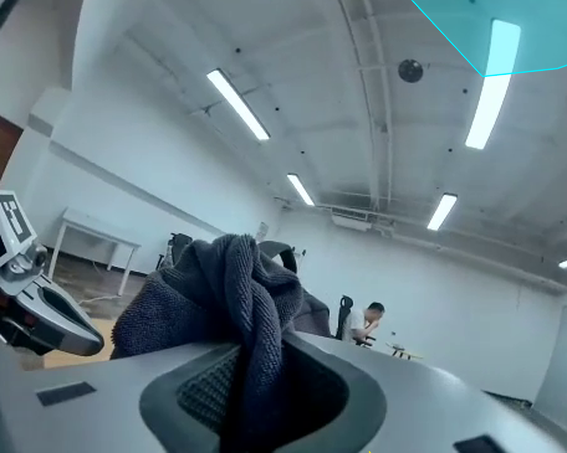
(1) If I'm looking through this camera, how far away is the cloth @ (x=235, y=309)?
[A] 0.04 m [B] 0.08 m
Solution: [B] 0.08 m
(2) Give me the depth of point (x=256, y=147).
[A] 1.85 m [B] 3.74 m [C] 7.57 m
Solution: [B] 3.74 m
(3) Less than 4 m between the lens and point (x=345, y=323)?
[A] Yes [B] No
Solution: [A] Yes
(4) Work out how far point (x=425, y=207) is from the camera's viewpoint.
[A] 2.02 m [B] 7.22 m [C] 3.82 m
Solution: [C] 3.82 m
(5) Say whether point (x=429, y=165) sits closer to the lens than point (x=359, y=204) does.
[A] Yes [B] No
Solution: [A] Yes
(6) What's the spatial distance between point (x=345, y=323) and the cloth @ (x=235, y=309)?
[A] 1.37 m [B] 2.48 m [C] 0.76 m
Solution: [B] 2.48 m
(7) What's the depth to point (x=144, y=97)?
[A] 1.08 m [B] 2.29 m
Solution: [B] 2.29 m
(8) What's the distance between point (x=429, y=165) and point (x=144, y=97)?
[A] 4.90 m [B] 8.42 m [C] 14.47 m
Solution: [A] 4.90 m
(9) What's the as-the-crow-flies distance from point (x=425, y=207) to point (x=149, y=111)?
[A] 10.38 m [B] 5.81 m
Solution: [B] 5.81 m
